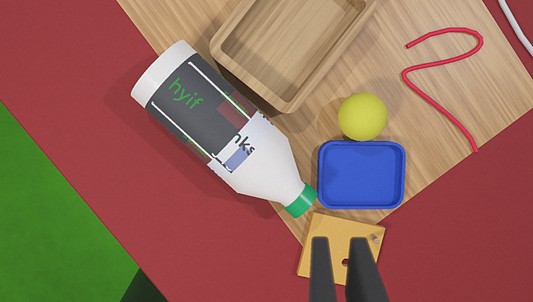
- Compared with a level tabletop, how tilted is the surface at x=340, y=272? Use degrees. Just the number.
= 0
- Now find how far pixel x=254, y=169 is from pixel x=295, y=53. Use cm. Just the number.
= 12
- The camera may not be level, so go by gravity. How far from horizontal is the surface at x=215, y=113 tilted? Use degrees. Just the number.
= 12
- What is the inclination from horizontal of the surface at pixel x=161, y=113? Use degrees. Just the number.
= 49
